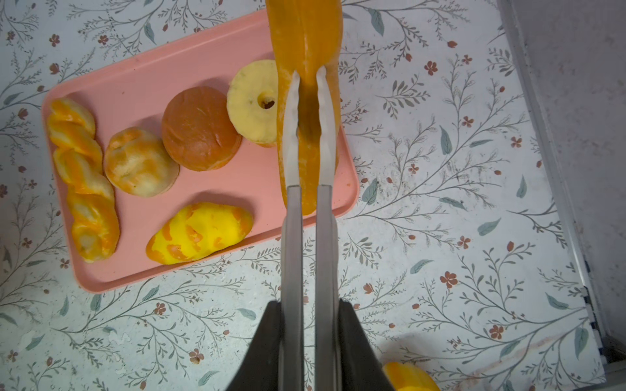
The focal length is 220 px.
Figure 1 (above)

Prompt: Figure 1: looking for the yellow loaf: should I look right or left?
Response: Left.

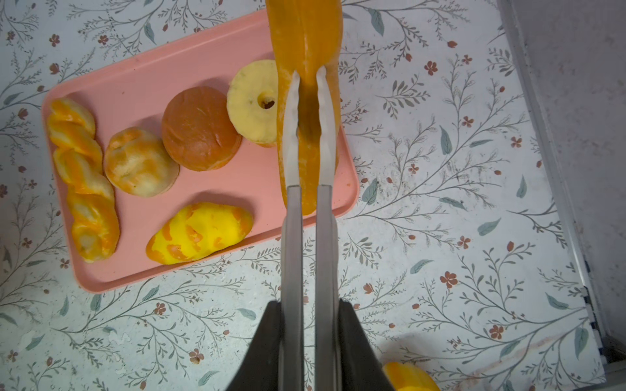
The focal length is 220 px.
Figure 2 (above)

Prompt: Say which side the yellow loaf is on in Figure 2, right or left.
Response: Left.

